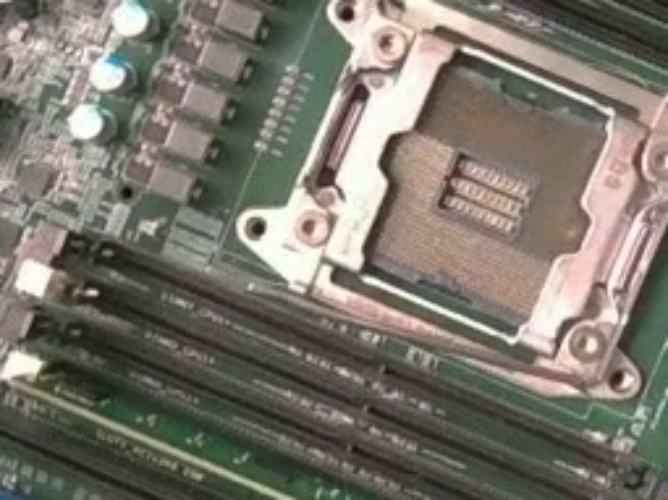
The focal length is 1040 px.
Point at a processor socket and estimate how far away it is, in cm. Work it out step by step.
Location: (480, 208)
Edges: (320, 130), (648, 261)
Span in the image = √((648 − 320)² + (261 − 130)²) = 353 px
Real span ≈ 8.2 cm
Distance from the camera = focal length × real span / span in the image = 1040 × 8.2 / 353 = 24.2 cm
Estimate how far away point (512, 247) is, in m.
0.245
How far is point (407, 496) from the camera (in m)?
0.245
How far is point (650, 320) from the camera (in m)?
0.248
